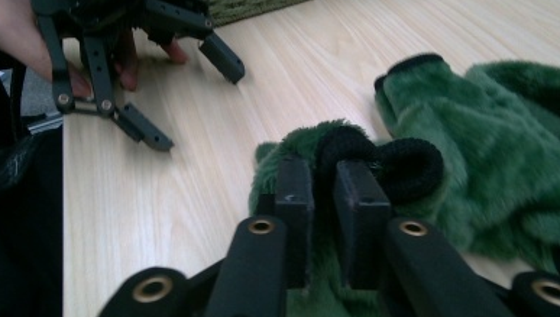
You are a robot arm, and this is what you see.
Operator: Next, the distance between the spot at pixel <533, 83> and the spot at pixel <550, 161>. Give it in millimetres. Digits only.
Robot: 94
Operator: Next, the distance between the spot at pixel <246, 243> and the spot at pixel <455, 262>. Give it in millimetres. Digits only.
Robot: 40
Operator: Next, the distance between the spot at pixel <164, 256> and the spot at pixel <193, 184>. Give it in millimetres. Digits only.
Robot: 50
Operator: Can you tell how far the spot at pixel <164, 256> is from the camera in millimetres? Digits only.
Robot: 191
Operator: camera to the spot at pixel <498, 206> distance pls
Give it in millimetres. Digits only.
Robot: 144
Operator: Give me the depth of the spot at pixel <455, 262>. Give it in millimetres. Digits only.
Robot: 57
